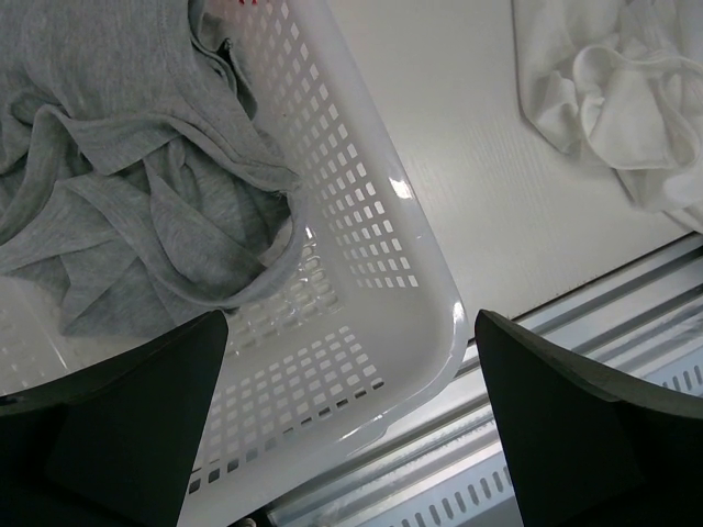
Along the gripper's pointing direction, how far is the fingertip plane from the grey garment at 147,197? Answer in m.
0.089 meters
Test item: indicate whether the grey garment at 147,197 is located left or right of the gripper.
Left
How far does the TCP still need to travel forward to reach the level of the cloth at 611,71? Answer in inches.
8.3 inches
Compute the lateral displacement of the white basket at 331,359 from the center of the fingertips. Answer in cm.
Left 1.3 centimeters
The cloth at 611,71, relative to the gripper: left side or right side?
Right
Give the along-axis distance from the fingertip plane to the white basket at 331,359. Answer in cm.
4.4 centimeters
